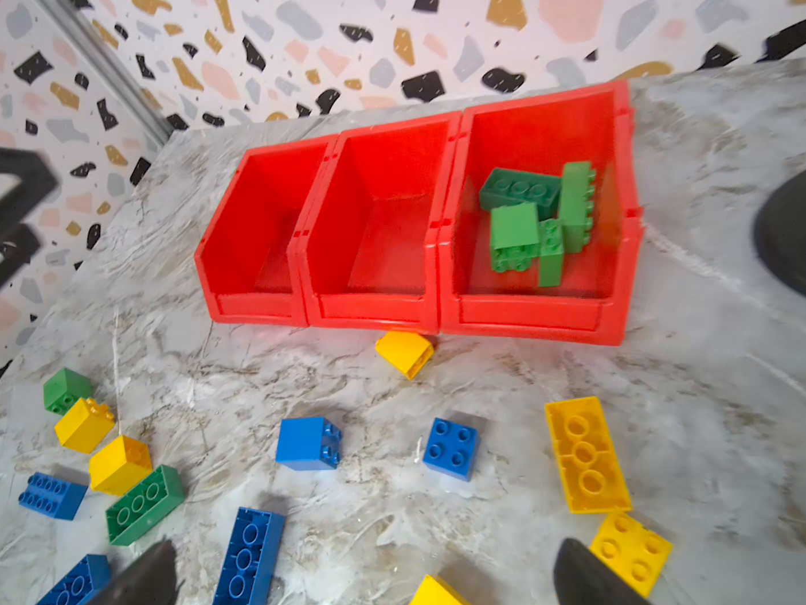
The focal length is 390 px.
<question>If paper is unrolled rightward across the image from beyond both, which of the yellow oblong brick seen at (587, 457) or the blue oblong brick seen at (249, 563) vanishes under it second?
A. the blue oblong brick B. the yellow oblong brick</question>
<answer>B</answer>
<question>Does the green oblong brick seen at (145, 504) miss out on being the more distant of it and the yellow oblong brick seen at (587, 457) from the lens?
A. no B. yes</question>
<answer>A</answer>
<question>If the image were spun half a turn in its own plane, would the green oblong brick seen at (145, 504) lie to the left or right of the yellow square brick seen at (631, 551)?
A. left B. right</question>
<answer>B</answer>
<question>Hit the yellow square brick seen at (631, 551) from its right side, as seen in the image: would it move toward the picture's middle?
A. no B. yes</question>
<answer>B</answer>
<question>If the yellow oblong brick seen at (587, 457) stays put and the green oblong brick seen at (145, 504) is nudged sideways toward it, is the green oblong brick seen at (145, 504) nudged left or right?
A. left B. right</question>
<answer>B</answer>
